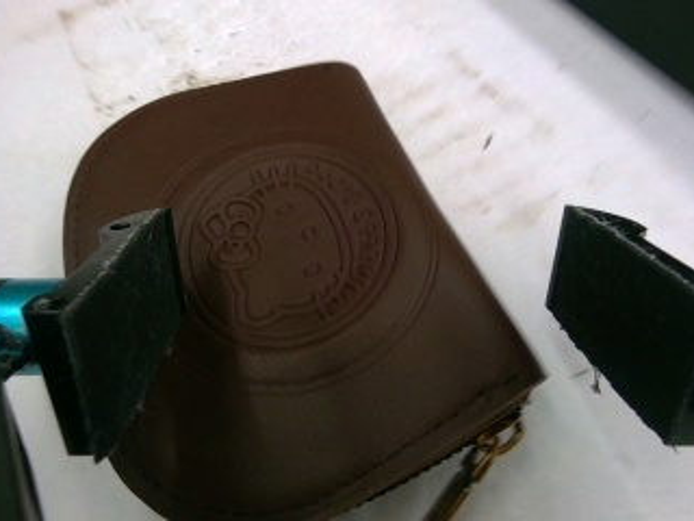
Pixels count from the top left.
Along the viewing direction, how far away is the brown pouch @ (302,315)? I need it in millimeters. Answer in JSON. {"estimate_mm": 92}
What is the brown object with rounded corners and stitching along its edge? A zippered wallet or pouch
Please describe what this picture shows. A brown zippered wallet with an embossed cartoon cat design lies on a marked white surface between two black gripper jaws.
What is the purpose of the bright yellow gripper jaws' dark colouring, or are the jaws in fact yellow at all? The jaws are black, not yellow.
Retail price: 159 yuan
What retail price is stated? The stated retail price is 159 yuan.
